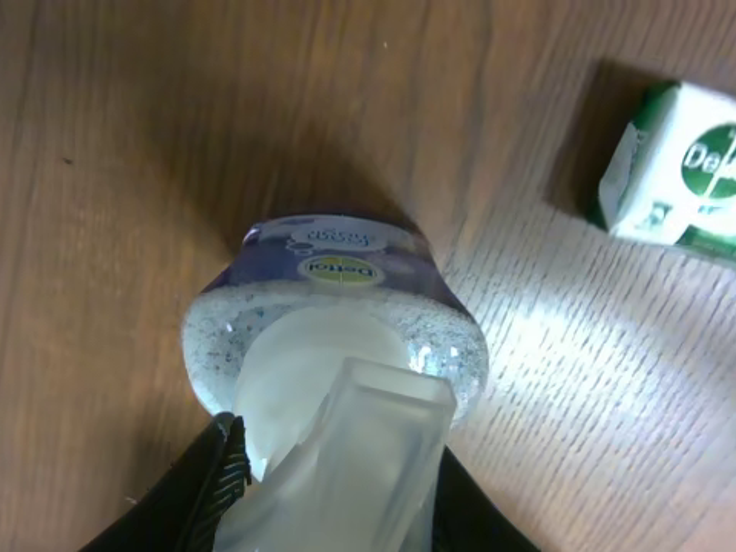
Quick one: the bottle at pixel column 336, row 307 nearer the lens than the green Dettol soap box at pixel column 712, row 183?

Yes

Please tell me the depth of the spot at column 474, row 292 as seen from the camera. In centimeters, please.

23 cm

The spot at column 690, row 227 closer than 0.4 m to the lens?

Yes

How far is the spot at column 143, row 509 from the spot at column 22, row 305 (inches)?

9 in

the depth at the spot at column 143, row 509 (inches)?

2 in

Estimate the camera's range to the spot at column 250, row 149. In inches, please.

8 in

